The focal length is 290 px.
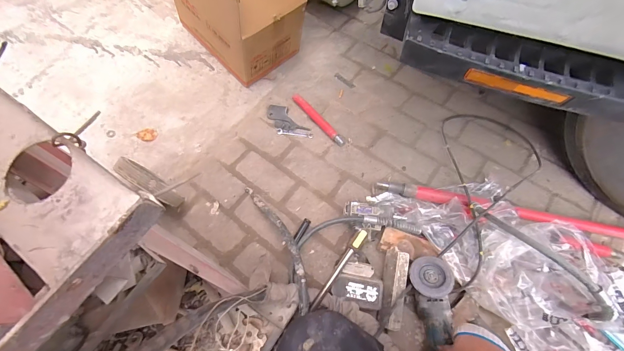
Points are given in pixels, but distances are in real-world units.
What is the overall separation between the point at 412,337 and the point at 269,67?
36.45 inches

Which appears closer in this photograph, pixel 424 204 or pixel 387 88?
pixel 424 204

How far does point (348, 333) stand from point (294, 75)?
0.852 m

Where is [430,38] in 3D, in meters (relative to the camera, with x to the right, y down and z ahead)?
(0.186, -0.216, 0.455)

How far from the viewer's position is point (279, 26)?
0.852 m

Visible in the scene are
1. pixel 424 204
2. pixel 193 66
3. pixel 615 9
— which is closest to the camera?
pixel 615 9

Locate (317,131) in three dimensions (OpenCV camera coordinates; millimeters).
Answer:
(17, -140, 925)

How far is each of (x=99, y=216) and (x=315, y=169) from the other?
2.266 ft

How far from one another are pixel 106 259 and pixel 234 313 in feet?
1.550

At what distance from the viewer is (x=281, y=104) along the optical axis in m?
0.993

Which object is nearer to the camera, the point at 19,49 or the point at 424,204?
the point at 424,204

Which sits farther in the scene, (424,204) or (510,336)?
(424,204)

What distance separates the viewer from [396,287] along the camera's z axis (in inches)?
25.64

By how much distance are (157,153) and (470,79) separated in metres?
0.845

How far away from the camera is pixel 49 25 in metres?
0.955

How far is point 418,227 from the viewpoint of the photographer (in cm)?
74.3

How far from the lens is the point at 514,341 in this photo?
631mm

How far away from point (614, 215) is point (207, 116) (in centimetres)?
119.4

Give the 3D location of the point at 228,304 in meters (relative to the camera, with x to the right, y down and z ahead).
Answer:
(-0.137, 0.213, 0.479)

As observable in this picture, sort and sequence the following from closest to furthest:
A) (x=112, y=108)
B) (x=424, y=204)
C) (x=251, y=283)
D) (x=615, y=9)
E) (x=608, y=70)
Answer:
(x=615, y=9), (x=608, y=70), (x=251, y=283), (x=424, y=204), (x=112, y=108)

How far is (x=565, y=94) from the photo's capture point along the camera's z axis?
42.5 cm

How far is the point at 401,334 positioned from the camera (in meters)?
0.674

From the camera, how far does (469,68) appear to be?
0.458 metres
